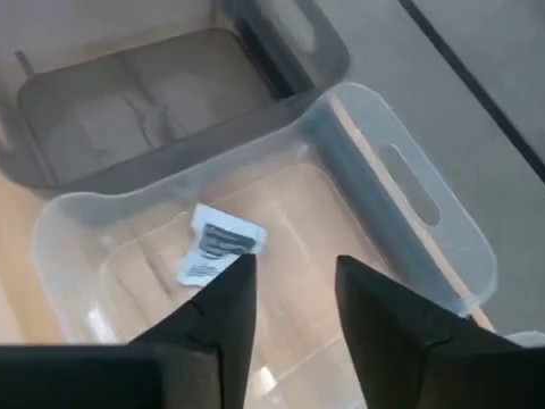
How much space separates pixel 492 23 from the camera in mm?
1837

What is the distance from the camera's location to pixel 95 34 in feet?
0.83

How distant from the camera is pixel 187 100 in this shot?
27.2 centimetres

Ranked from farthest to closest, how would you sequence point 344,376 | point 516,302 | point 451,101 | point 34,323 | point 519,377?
1. point 451,101
2. point 516,302
3. point 344,376
4. point 34,323
5. point 519,377

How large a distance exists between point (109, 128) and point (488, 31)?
2.10 meters

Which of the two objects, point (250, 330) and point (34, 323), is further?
point (34, 323)

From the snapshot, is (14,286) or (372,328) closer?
(372,328)

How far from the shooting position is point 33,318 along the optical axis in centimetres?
20.1

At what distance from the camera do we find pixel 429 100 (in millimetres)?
1552

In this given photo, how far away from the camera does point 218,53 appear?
295mm

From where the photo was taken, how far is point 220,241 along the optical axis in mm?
230

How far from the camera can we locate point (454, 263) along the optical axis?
211mm

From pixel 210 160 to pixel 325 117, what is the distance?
3.42 inches

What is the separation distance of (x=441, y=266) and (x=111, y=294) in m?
0.20

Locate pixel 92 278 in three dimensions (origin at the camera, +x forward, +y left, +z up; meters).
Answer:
(0.216, 0.107, -0.044)

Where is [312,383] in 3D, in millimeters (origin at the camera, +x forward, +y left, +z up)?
(223, -24, -108)

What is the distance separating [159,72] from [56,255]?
150 mm
